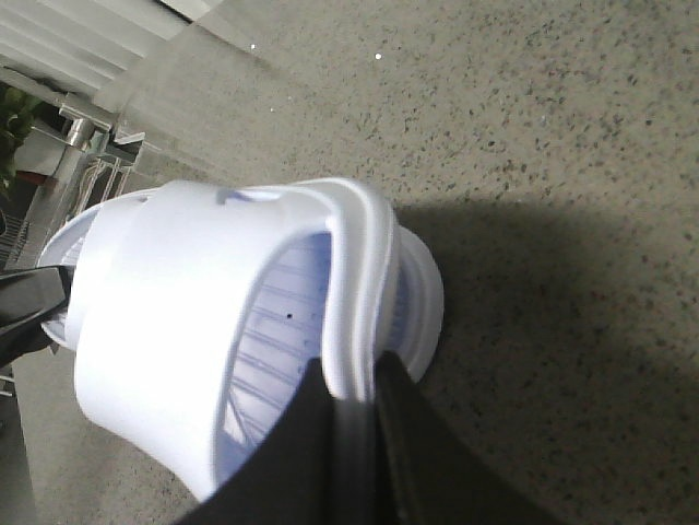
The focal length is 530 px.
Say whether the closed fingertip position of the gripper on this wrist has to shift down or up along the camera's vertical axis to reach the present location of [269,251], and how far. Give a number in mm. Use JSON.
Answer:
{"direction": "up", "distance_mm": 32}

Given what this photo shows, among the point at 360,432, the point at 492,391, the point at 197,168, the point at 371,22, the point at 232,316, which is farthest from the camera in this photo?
the point at 197,168

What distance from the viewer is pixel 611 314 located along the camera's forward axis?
165mm

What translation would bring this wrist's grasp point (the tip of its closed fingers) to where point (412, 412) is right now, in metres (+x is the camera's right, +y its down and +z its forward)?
(0.009, -0.005, -0.030)

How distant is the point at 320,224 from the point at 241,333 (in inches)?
1.22

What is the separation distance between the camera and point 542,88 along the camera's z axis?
0.722 ft

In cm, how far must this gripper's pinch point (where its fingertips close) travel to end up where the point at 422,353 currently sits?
9.5

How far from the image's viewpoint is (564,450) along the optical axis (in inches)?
6.37

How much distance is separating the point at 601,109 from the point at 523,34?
2.60 inches

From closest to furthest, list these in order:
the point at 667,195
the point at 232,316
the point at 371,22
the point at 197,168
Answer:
the point at 232,316
the point at 667,195
the point at 371,22
the point at 197,168

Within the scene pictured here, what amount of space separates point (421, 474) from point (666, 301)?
0.117 m

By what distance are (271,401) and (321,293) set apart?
3.3 centimetres

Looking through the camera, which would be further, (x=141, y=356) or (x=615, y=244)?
(x=615, y=244)

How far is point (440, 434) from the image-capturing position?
82mm

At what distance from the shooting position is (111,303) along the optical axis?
0.150m

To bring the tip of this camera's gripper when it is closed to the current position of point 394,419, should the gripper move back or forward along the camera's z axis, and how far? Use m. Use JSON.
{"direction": "back", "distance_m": 0.032}

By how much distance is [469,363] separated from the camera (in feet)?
0.653

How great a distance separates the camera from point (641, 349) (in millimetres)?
155

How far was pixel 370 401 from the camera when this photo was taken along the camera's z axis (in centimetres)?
9.4

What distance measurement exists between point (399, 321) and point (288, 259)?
6.3 centimetres

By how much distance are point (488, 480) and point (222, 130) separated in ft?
1.632

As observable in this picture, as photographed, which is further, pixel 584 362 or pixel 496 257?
pixel 496 257

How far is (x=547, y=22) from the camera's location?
0.759 ft

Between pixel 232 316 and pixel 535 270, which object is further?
pixel 535 270

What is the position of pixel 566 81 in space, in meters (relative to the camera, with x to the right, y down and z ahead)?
(0.083, -0.067, 0.212)

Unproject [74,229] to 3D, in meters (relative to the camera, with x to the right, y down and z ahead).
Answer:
(-0.160, -0.013, 0.310)

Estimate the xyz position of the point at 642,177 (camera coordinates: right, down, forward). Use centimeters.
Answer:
(9.3, -2.4, 17.3)
